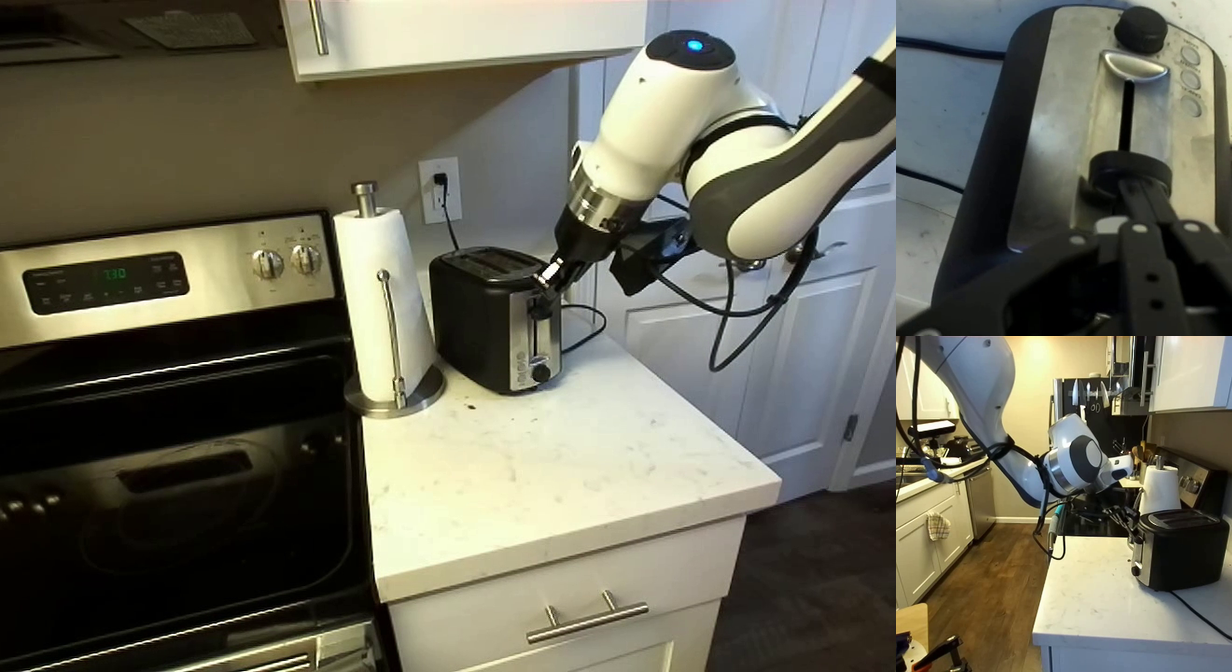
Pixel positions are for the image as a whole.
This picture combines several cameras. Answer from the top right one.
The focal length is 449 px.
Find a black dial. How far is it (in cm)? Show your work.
Pixel: (1141, 29)
Opposite edges: (1118, 22), (1164, 37)
Apparent size = √((1164 − 1118)² + (37 − 22)²) = 48 px
Actual size ≈ 2.6 cm
Depth = focal length × actual size ÷ apparent size = 449 × 2.6 ÷ 48 = 24.3 cm
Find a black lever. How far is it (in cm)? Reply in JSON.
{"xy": [1130, 171], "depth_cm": 17.6}
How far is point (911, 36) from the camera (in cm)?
32.3
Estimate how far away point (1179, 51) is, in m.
0.248
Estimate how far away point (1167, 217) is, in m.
0.142
